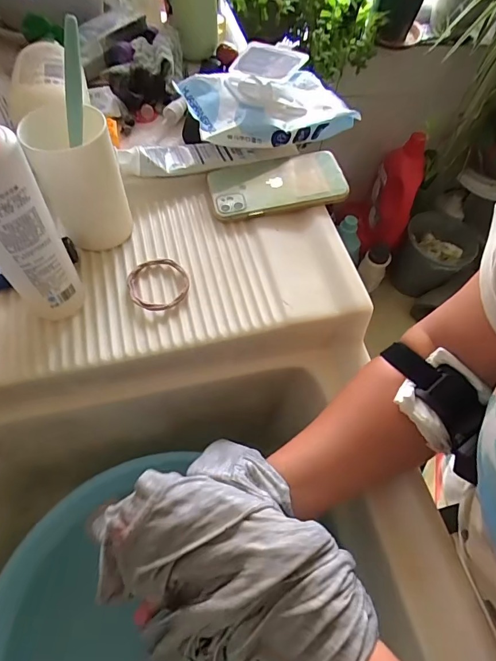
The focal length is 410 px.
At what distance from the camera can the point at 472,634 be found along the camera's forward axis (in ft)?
0.988

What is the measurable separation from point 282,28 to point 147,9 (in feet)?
1.632

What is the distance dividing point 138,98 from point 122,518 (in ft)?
1.527

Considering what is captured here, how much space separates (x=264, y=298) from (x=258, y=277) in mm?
27

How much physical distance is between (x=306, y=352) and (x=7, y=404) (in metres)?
0.282

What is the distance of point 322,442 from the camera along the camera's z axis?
323 millimetres

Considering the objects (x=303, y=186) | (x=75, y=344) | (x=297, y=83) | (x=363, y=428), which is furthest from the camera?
(x=297, y=83)

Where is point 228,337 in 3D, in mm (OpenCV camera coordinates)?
(-18, 7, 375)

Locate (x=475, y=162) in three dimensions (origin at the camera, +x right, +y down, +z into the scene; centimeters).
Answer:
(77.5, -57.1, 138.0)

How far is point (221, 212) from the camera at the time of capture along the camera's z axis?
1.445 feet

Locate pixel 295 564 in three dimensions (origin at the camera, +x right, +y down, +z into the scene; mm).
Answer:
(30, 147, 251)

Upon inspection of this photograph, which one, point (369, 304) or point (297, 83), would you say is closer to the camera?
point (369, 304)

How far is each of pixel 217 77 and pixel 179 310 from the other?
299mm

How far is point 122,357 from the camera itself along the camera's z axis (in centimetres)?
35.8

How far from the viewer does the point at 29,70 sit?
419 millimetres

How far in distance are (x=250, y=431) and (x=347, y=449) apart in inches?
8.65

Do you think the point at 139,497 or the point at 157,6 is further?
the point at 157,6

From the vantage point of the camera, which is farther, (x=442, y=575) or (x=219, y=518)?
(x=442, y=575)

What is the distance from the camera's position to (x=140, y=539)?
28.5cm

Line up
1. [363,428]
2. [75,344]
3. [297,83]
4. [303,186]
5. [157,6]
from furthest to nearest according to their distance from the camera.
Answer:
[157,6], [297,83], [303,186], [75,344], [363,428]

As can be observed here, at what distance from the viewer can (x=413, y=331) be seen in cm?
34.4

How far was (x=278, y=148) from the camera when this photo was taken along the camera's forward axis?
0.481m

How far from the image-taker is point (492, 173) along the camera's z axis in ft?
4.666
